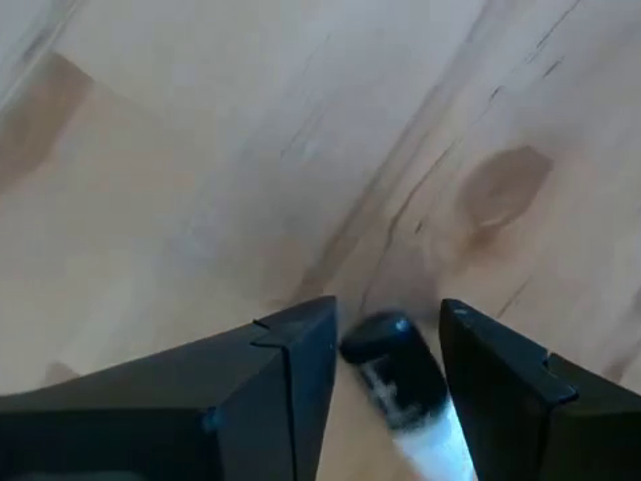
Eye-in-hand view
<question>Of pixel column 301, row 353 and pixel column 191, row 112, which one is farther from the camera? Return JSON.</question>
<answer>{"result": "pixel column 191, row 112"}</answer>
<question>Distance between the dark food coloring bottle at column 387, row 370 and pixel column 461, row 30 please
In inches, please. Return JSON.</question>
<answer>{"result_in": 3.5}</answer>
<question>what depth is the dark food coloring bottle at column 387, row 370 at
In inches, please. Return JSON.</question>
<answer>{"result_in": 4.2}</answer>
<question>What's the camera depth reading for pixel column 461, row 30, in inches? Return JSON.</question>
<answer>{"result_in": 4.3}</answer>
